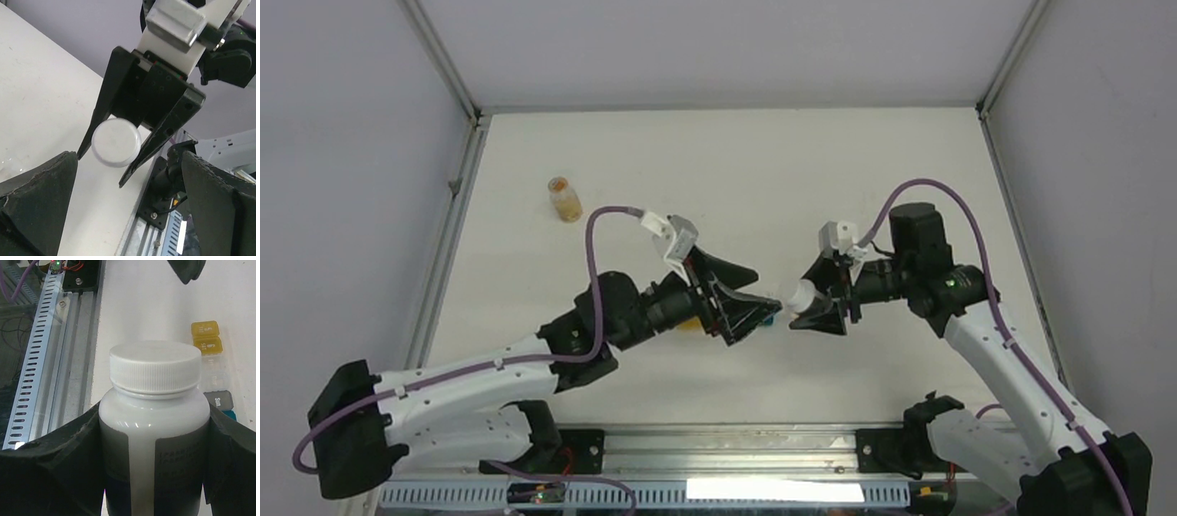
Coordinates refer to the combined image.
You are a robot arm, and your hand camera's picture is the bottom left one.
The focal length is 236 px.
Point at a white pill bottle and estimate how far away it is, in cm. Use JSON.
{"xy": [155, 428], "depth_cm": 9.2}
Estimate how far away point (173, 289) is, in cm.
43.6
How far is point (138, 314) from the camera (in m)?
0.420
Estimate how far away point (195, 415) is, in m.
0.099
